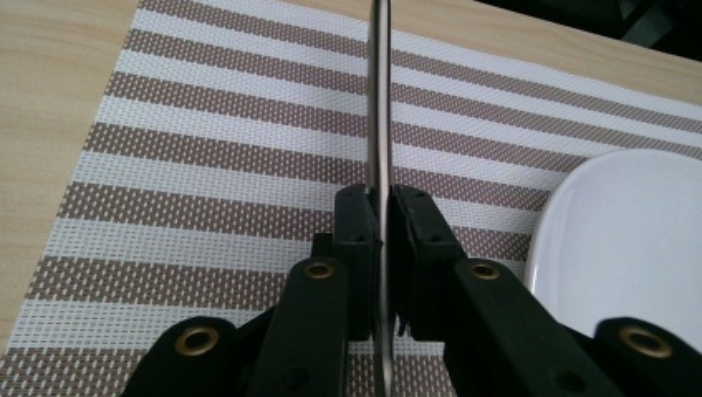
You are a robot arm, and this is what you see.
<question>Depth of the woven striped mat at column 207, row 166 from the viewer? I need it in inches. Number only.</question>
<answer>4.7</answer>
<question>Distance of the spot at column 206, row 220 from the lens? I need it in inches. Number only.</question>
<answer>4.4</answer>
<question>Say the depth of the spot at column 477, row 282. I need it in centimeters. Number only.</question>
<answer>6.8</answer>
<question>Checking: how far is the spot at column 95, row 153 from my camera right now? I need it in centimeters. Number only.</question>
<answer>11.2</answer>
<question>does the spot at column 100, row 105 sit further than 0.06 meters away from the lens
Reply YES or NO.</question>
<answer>YES</answer>
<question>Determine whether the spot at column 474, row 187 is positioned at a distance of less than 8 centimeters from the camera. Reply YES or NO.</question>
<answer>NO</answer>
